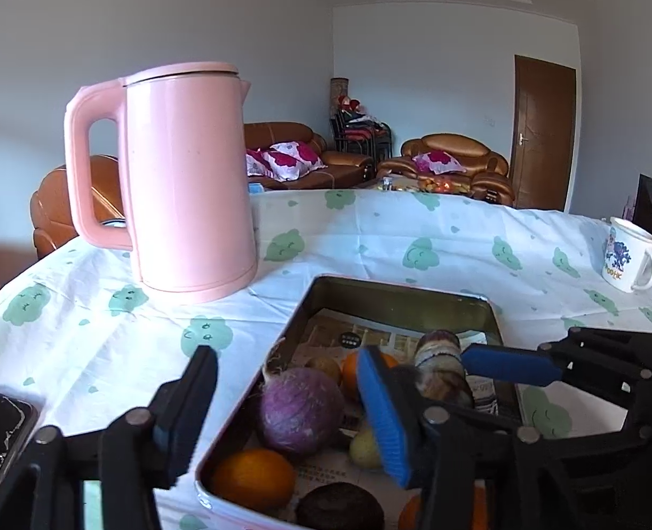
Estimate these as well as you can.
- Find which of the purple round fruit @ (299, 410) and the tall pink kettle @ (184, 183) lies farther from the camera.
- the tall pink kettle
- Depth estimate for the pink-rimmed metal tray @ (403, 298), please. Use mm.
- 259 millimetres
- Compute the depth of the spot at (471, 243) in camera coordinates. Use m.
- 0.438 metres
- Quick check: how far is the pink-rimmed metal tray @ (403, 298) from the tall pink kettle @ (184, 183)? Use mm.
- 213 millimetres
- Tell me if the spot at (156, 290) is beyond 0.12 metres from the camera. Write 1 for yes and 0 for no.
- 1
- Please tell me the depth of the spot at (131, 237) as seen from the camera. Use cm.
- 27.9 centimetres
